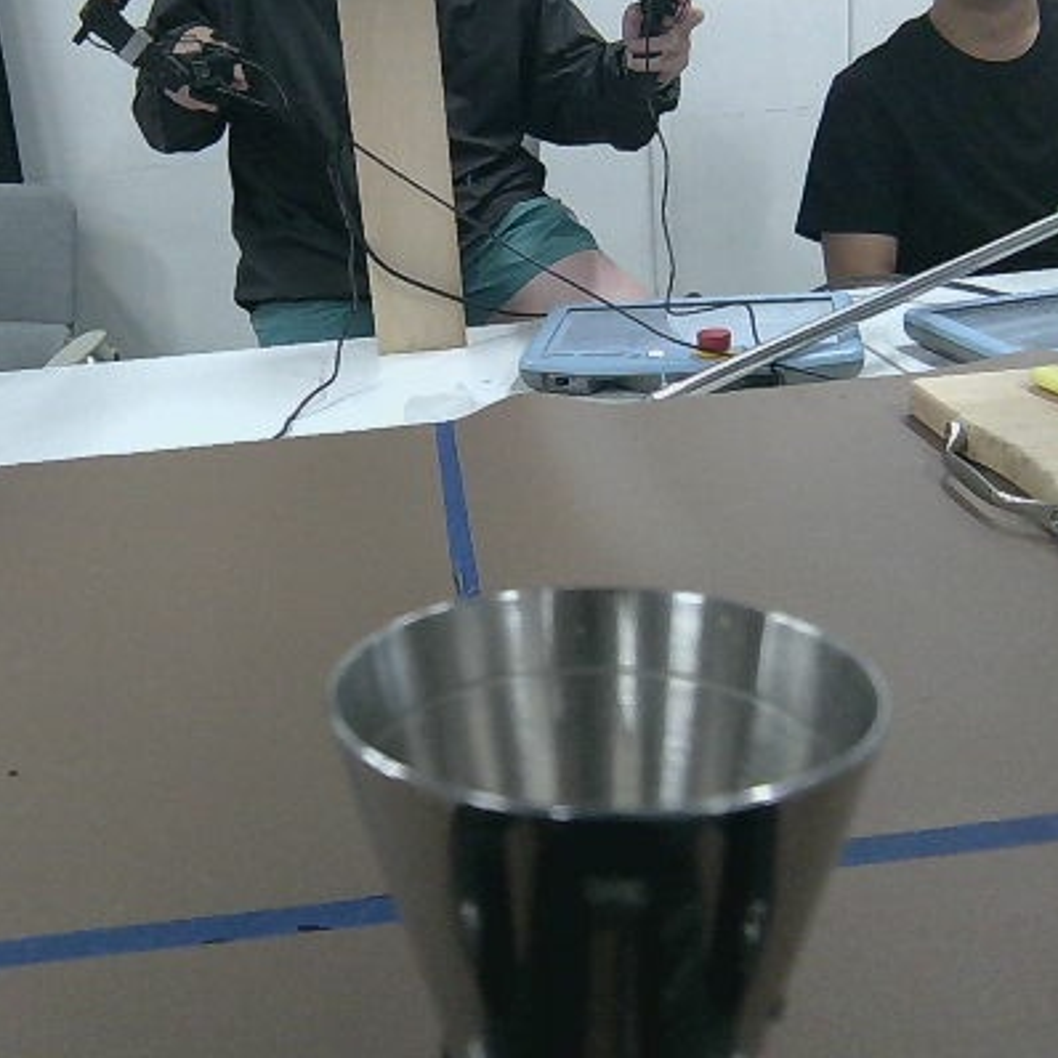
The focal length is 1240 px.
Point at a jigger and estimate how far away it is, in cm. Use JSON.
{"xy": [580, 865], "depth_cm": 18.0}
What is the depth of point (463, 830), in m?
0.186
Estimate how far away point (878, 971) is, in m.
0.272
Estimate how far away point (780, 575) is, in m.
0.466
